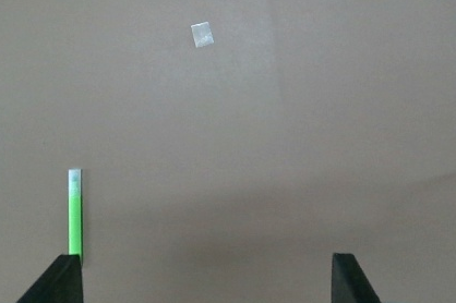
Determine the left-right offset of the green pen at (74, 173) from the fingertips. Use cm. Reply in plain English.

To be in line with the green pen, the fingertips should slide 20.2 cm left.

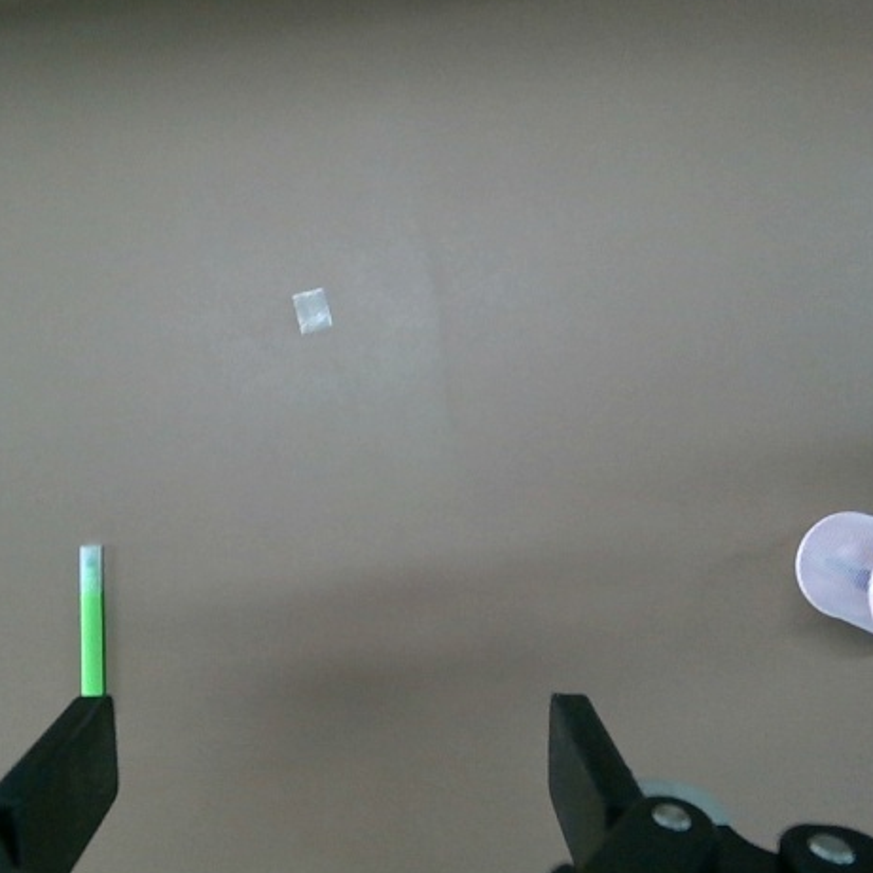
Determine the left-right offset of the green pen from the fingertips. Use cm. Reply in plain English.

To be in line with the green pen, the fingertips should slide 21.0 cm left.

